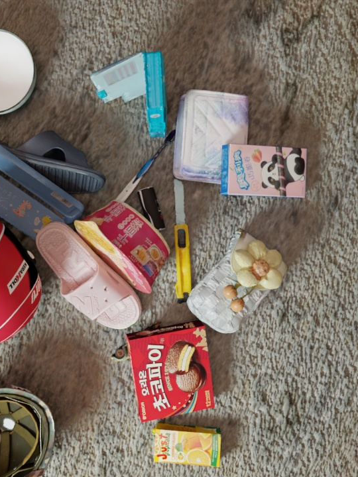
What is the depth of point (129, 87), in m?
0.962
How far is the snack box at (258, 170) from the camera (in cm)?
105.7
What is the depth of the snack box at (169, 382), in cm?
106.6
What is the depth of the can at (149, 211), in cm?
110.4
